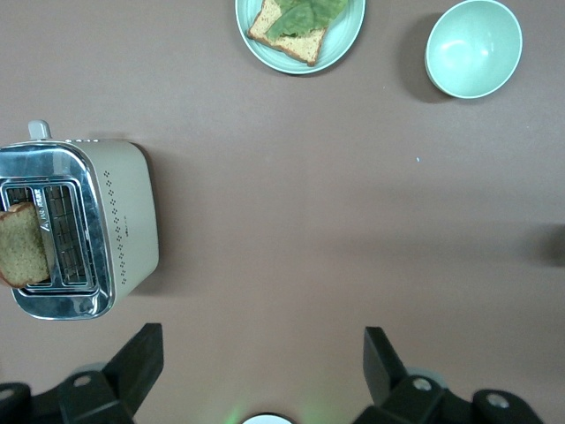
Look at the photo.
### Where is the toaster located at [86, 185] left-right relative to the gripper fingers, and how far? A rough figure will do.
Should be 0.25 m to the left.

### Do the fingers need to come up or go down in the wrist cam's view to aim at the toaster located at [86, 185]?
Nudge it up.

### what's the side-to-side gap from the fingers to the bread slice located at [24, 267]
A rough figure will do.
0.34 m to the left.

### How far back from the lens is the toaster located at [86, 185]? A rough figure will do.
Approximately 0.44 m.

### How far back from the lens is the bread slice located at [24, 267]? A rough figure will do.
Roughly 0.45 m.

